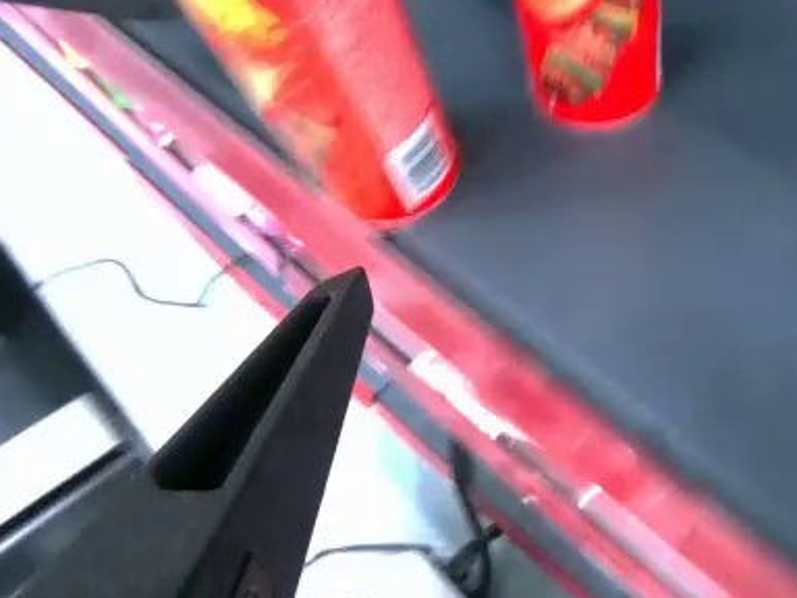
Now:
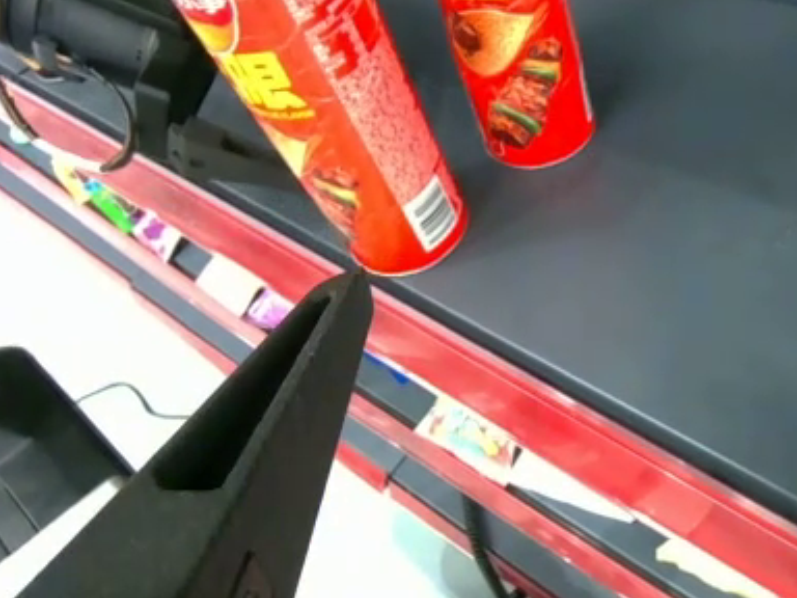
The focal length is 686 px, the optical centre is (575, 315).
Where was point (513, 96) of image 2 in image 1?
[578, 44]
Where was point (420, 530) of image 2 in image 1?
[401, 451]
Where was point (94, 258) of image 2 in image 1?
[90, 125]
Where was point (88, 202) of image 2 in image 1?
[86, 70]
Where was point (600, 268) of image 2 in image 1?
[650, 261]
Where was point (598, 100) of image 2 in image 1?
[670, 59]
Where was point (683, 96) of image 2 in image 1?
[766, 65]
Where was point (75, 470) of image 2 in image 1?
[45, 378]
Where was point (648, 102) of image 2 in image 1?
[725, 66]
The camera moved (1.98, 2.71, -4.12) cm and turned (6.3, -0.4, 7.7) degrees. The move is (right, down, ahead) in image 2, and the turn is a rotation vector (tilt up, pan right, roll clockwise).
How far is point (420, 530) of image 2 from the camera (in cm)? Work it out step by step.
Same point in image 1: (401, 451)
Lens distortion: small
With the camera's turn undone = (401, 451) rotated by (-6.3, 0.4, -7.7) degrees = (426, 554)
Disparity in y = 554 − 530 = 24 px
Pixels from centre = 554 − 315 = 239 px
Depth = (focal length × move down − pixels from centre × move ahead) ÷ disparity = (686 × 2.71 − 239 × (-4.12)) ÷ 24 = (1859.06 − (-984.68)) ÷ 24 = 2843.74 ÷ 24 = 118.5 cm
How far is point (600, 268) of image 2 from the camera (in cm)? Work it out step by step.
Same point in image 1: (650, 261)
Lens distortion: small
With the camera's turn undone = (650, 261) rotated by (-6.3, 0.4, -7.7) degrees = (652, 326)
Disparity in y = 326 − 268 = 58 px
Pixels from centre = 326 − 315 = 11 px
Depth = (focal length × move down − pixels from centre × move ahead) ÷ disparity = (686 × 2.71 − 11 × (-4.12)) ÷ 58 = (1859.06 − (-45.32)) ÷ 58 = 1904.38 ÷ 58 = 32.8 cm
